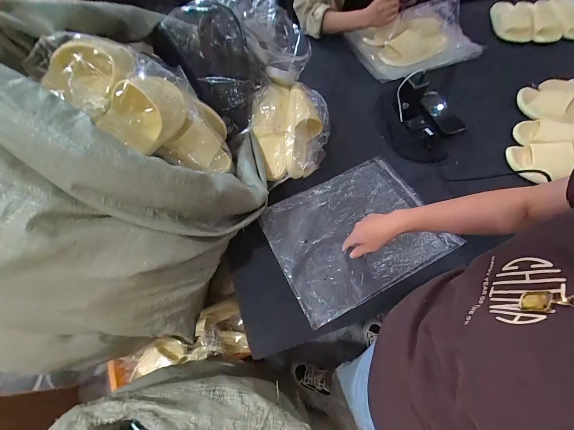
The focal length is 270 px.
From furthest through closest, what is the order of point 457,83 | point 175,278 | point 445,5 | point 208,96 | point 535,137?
point 445,5 → point 457,83 → point 535,137 → point 208,96 → point 175,278

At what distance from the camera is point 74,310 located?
0.428 m

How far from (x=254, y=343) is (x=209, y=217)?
0.271 metres

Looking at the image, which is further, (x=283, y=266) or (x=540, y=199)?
(x=283, y=266)

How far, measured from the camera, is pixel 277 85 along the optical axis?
0.710 m

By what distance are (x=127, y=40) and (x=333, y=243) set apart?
2.158ft

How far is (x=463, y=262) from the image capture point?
58.6 cm

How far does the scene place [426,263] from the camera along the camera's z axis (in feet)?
1.983

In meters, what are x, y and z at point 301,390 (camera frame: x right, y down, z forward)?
(0.059, 0.721, 1.122)

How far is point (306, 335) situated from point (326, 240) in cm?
21.3

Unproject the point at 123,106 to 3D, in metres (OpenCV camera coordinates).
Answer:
(-0.267, -0.178, 0.448)

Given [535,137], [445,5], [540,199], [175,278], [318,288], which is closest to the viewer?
[540,199]

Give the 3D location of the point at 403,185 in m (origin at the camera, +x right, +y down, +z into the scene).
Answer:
(0.308, -0.077, 0.727)

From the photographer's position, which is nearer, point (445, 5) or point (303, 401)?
point (303, 401)

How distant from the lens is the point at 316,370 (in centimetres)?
115.0

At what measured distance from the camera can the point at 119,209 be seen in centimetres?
40.4

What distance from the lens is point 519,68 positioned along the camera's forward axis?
3.594 ft

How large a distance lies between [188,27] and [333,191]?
502mm

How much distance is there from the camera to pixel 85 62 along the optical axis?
438mm

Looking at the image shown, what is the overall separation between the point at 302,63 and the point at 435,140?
430mm

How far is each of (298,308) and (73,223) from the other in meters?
0.414

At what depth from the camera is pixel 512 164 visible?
2.555 ft

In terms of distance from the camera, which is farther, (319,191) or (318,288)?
(319,191)
